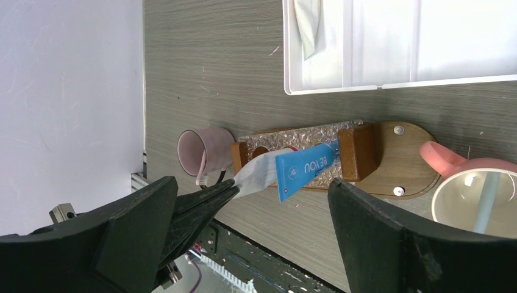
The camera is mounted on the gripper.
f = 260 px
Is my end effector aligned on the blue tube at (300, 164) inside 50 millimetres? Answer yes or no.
no
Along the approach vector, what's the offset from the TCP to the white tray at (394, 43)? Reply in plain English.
235 millimetres more.
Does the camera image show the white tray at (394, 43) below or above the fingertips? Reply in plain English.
The white tray at (394, 43) appears above the fingertips in the camera image.
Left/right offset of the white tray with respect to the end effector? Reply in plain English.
181 millimetres to the right.
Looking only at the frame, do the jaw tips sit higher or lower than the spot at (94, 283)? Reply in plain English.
In the frame, the jaw tips appear higher than the spot at (94, 283).
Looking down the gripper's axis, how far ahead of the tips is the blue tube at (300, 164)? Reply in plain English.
The blue tube at (300, 164): 79 millimetres.
